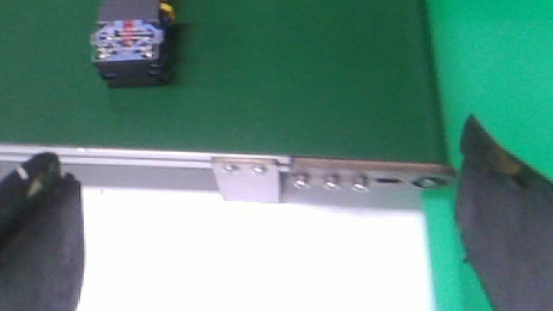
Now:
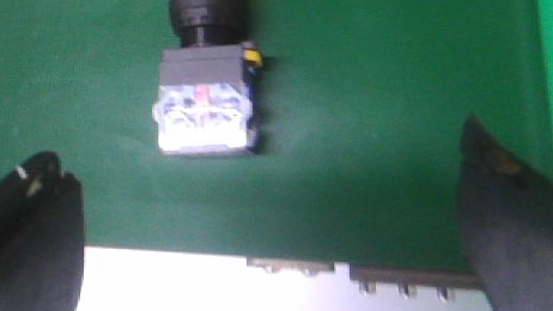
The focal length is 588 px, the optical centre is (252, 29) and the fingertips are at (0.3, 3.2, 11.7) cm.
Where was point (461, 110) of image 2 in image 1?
[351, 68]
